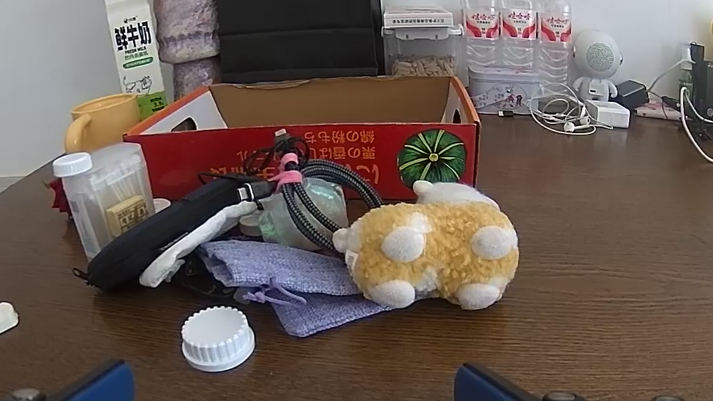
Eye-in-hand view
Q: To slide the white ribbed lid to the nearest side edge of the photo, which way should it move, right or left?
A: left
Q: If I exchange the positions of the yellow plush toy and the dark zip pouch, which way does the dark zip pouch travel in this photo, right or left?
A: right
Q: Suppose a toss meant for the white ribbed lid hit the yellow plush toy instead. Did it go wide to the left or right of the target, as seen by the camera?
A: right
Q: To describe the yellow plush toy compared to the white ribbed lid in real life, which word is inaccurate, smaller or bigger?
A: smaller
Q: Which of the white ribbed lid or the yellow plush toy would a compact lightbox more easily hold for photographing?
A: the white ribbed lid
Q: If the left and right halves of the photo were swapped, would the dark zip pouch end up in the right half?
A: yes
